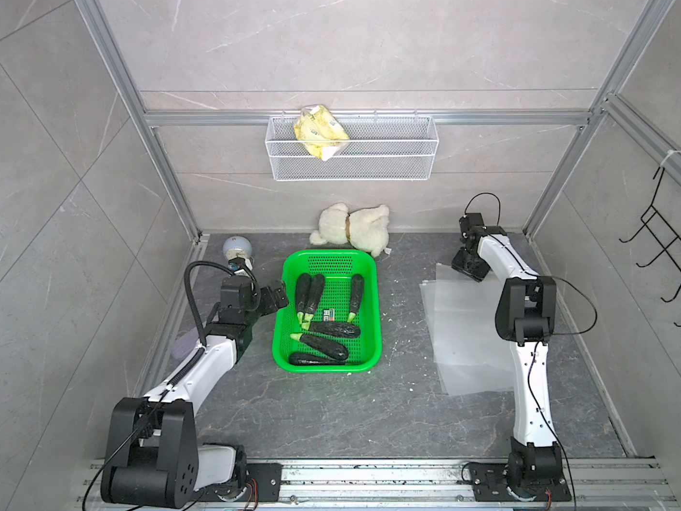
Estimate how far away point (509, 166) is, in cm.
106.6
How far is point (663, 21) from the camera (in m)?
0.754
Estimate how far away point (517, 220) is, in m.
1.244
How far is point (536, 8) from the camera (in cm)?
76.1
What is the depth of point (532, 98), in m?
0.917
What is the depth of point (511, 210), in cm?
120.6
